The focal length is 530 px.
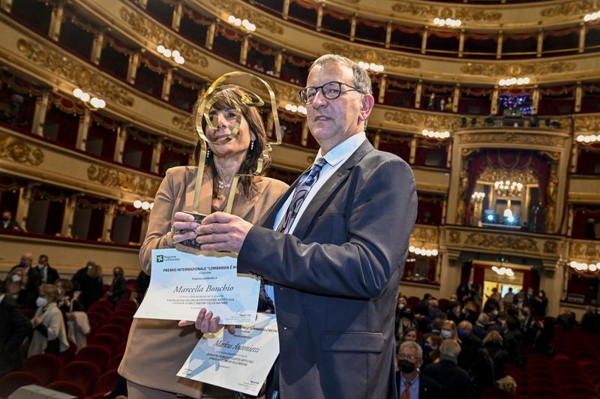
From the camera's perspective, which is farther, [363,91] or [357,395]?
[363,91]

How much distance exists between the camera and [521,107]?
2408 cm

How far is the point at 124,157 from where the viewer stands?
62.0 feet

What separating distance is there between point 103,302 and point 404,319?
5852mm

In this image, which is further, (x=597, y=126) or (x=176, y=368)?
(x=597, y=126)

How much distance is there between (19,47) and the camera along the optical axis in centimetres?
1295

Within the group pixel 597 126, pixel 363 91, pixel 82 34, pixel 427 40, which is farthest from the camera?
pixel 427 40

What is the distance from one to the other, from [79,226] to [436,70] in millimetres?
17439

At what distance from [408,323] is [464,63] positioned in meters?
18.3

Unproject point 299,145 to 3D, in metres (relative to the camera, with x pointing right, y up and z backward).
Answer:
(-0.02, 2.41, -23.45)

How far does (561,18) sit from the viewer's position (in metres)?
23.9

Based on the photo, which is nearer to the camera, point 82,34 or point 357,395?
point 357,395

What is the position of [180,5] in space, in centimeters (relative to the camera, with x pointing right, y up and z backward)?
(-443, 718, -1956)

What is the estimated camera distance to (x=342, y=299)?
1538 mm

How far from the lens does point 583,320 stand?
1594cm

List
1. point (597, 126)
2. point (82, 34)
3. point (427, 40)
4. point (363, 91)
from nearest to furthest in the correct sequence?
point (363, 91)
point (82, 34)
point (597, 126)
point (427, 40)

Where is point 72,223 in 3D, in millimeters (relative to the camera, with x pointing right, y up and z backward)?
(-6710, -696, -15570)

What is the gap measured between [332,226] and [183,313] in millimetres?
552

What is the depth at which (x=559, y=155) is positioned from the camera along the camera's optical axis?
22.2 m

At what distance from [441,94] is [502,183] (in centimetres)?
553

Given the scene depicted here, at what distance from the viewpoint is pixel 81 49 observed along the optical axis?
17.9 meters

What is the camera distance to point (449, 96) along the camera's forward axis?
84.8 ft

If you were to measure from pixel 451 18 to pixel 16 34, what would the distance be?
1992 centimetres
